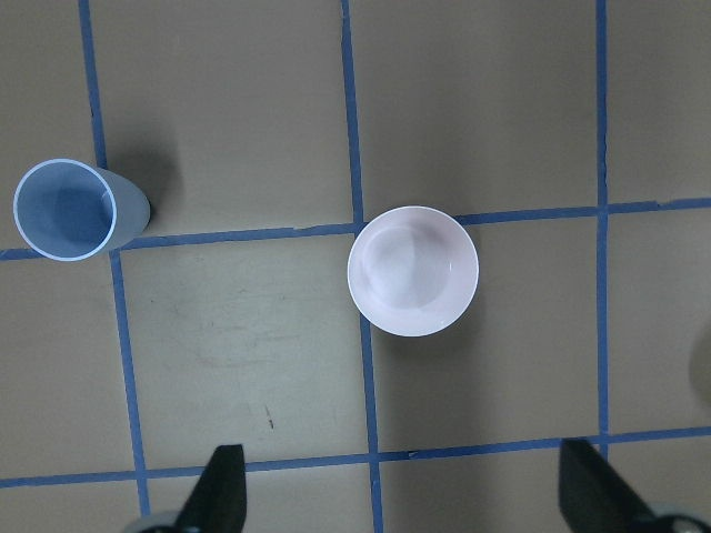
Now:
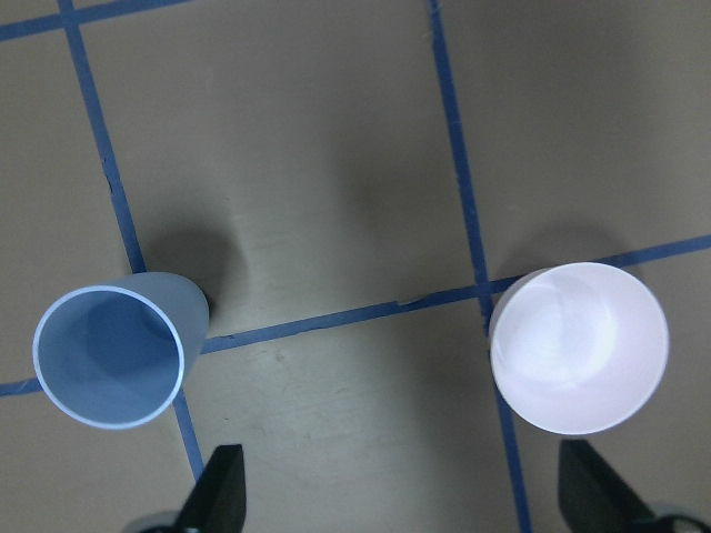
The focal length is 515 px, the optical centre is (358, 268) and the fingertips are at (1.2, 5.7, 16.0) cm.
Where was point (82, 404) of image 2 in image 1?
[40, 242]
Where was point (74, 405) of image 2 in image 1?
[34, 241]
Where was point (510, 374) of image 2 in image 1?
[367, 292]
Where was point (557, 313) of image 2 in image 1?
[411, 252]
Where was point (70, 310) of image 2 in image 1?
[46, 179]
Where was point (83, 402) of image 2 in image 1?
[41, 241]
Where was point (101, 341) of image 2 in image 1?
[64, 214]
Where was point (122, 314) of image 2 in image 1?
[83, 201]
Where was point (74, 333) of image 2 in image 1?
[47, 201]
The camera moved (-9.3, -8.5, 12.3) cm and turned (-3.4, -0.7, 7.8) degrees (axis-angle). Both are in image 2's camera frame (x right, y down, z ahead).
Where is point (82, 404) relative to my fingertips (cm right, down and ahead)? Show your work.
In image 1: (40, 242)
Lens distortion: small
With the camera's turn undone = (40, 242) rotated by (3.4, 0.7, -7.8) degrees = (45, 254)
Disparity in y = 254 − 404 = -150 px
Pixels from centre = 254 − 268 = -14 px
Depth = (focal length × move down − pixels from centre × move ahead) ÷ disparity = (515 × (-8.5) − (-14) × 12.3) ÷ (-150) = (-4377.5 − (-172.2)) ÷ (-150) = -4205.3 ÷ (-150) = 28.0 cm
Right of the camera = (x − centre x) × depth ÷ focal length = (82 − 358) × 28.0 ÷ 515 = -15.0 cm
Down from the camera = (y − centre y) × depth ÷ focal length = (404 − 268) × 28.0 ÷ 515 = 7.4 cm
From the fingertips = (right, down, depth) − fingertips = (-15.0, 7.4, 28.0) − (1.2, 5.7, 16.0) = (-16.2, 1.7, 12.0) cm
Between the fingers? no
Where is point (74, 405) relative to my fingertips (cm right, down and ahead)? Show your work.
In image 1: (34, 241)
Lens distortion: small
With the camera's turn undone = (34, 241) rotated by (3.4, 0.7, -7.8) degrees = (39, 254)
Disparity in y = 254 − 405 = -151 px
Pixels from centre = 254 − 268 = -14 px
Depth = (focal length × move down − pixels from centre × move ahead) ÷ disparity = (515 × (-8.5) − (-14) × 12.3) ÷ (-151) = (-4377.5 − (-172.2)) ÷ (-151) = -4205.3 ÷ (-151) = 27.8 cm
Right of the camera = (x − centre x) × depth ÷ focal length = (74 − 358) × 27.8 ÷ 515 = -15.3 cm
Down from the camera = (y − centre y) × depth ÷ focal length = (405 − 268) × 27.8 ÷ 515 = 7.4 cm
From the fingertips = (right, down, depth) − fingertips = (-15.3, 7.4, 27.8) − (1.2, 5.7, 16.0) = (-16.5, 1.7, 11.8) cm
Between the fingers? no
